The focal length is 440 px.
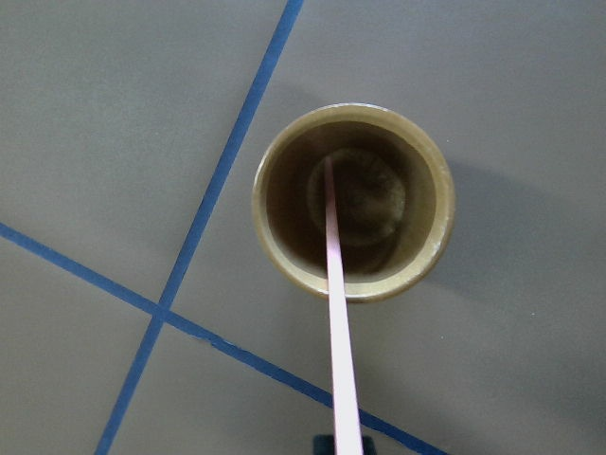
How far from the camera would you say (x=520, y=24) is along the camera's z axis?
0.285 meters

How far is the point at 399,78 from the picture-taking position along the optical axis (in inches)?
11.72

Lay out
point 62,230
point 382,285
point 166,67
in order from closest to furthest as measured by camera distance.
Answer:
point 382,285, point 166,67, point 62,230

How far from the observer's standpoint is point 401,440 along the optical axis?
0.319 m

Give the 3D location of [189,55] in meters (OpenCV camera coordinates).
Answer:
(-0.082, -0.122, 0.314)

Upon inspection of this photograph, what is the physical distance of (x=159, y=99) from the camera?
31.9 cm

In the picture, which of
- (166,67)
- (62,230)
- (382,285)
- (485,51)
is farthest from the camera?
(62,230)

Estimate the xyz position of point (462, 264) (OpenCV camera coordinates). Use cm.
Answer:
(11.0, 2.7, 30.3)

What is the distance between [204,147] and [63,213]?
0.123m

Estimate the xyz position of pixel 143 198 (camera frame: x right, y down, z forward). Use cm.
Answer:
(-12.0, -2.1, 32.8)

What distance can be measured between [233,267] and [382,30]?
196 mm

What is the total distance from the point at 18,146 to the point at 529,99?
0.372m

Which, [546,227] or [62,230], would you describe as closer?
[546,227]

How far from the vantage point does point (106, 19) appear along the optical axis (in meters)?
0.319

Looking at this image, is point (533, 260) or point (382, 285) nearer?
point (382, 285)

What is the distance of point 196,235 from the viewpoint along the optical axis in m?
0.325

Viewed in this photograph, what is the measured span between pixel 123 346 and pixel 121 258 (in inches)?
2.72

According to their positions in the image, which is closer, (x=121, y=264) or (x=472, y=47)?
(x=472, y=47)

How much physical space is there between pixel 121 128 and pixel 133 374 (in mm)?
189

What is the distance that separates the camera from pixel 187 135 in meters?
0.319

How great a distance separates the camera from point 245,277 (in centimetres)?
32.3

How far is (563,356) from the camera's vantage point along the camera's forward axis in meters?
0.300

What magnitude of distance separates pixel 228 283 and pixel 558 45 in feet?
0.907
